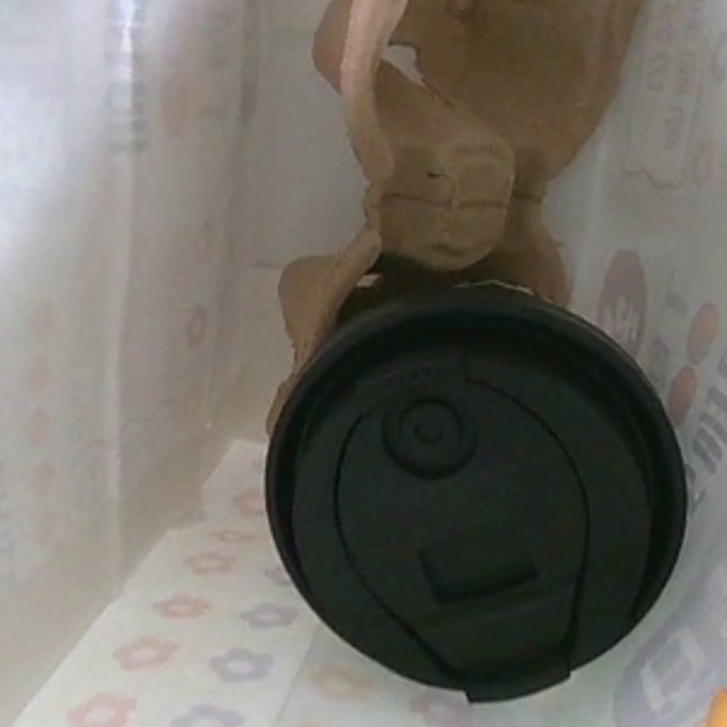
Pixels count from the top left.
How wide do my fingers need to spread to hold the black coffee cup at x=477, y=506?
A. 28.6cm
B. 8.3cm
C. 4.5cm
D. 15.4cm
B. 8.3cm
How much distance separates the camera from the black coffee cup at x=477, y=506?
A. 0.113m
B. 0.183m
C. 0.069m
B. 0.183m
